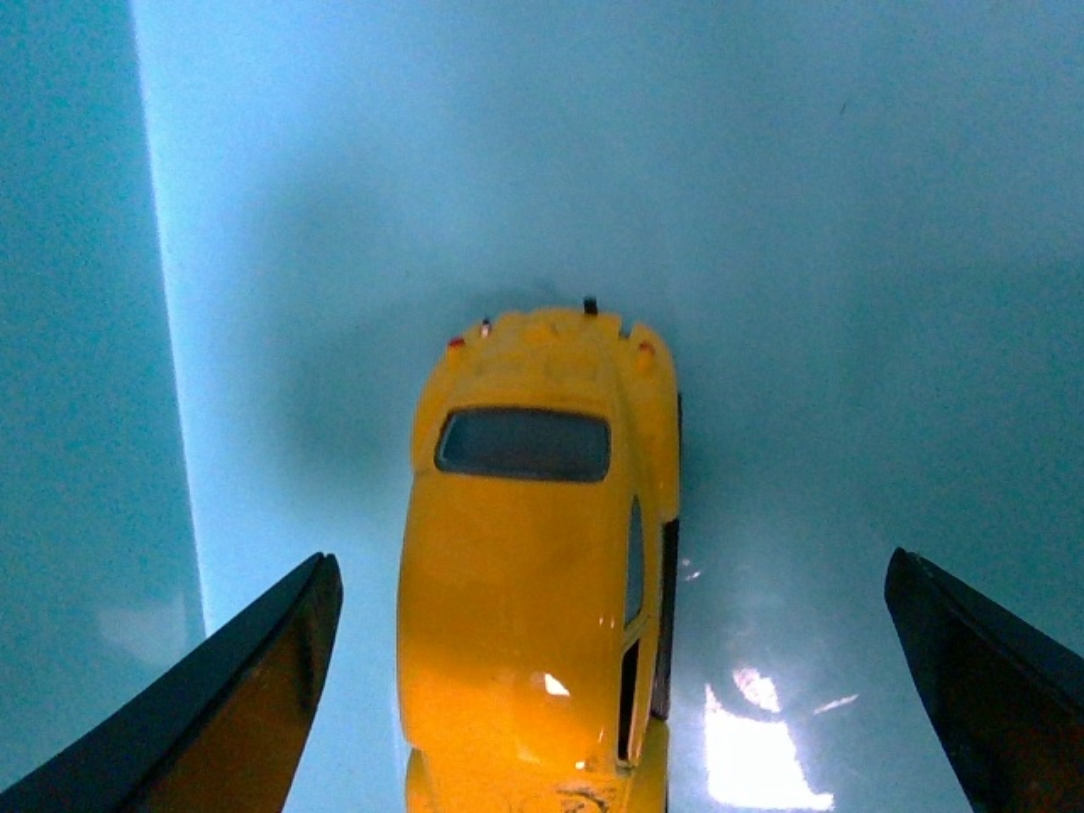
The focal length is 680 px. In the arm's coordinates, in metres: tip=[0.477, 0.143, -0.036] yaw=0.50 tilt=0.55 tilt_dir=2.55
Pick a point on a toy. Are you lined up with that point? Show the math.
Toy: at (539, 561)
Going straight down, the gripper lands at: (600, 558)
Gap right in the picture ≈ -0.006 m
Gap up in the picture ≈ 0.002 m
Picture right, in the arm's axes = (cos(yaw), sin(yaw)) = (cos(0.50), sin(0.50)) = (0.878, 0.479)
Picture up, in the arm's axes = (-sin(yaw), cos(yaw)) = (-0.479, 0.878)
Move = gap right × picture right + gap up × picture up = -0.006 × (0.878, 0.479) + 0.002 × (-0.479, 0.878) = (-0.006, -0.001) m
New position = tip + move = (0.477, 0.143) + (-0.006, -0.001) = (0.471, 0.142) m
Distance to move = √((-0.006)² + (-0.001)²) = 0.006 m
Lined up (within 0.02 m)? 0.006 < 0.02, so yes
